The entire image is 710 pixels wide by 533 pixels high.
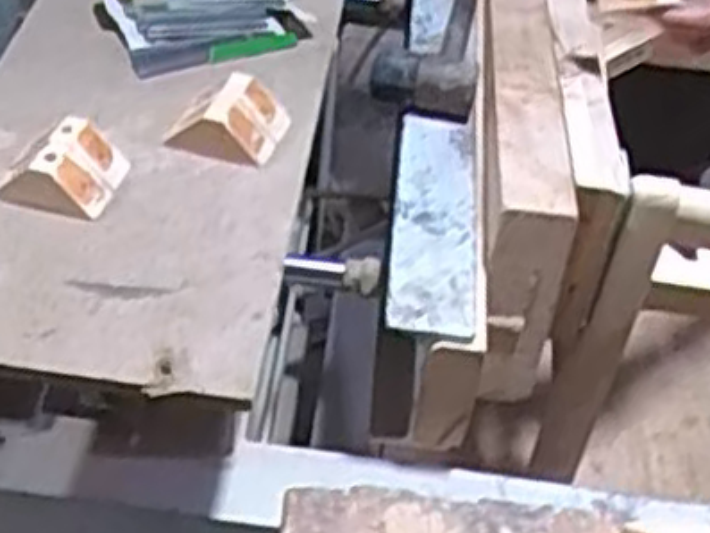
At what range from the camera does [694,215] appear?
0.880m

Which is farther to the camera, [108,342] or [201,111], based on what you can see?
[201,111]

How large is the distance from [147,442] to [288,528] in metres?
0.182

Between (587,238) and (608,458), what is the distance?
522 mm

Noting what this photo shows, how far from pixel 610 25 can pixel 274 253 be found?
1.818 feet

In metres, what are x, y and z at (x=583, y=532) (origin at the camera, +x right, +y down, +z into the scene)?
(0.142, 0.165, 0.746)

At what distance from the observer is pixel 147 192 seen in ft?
2.882

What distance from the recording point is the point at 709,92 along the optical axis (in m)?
1.414

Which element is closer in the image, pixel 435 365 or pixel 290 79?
pixel 435 365

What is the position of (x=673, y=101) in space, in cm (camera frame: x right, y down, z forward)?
(36.9, -19.2, 141.3)

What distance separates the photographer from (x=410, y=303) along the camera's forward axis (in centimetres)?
82.8

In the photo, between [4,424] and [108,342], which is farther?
[4,424]

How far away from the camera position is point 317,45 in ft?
3.379

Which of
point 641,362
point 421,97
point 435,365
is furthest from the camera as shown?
point 641,362

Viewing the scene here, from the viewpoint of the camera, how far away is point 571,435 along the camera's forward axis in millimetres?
1028

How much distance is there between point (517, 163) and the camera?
886 millimetres

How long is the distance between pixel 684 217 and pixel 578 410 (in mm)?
208

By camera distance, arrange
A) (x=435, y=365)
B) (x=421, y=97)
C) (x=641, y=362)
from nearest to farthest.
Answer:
(x=435, y=365)
(x=421, y=97)
(x=641, y=362)

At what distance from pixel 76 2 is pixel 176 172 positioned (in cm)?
25.5

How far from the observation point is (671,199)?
0.869 metres

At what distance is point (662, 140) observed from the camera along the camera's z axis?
147.0 cm

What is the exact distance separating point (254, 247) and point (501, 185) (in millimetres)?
183

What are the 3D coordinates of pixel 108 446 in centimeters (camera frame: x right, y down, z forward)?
(-18.1, 13.2, 86.2)
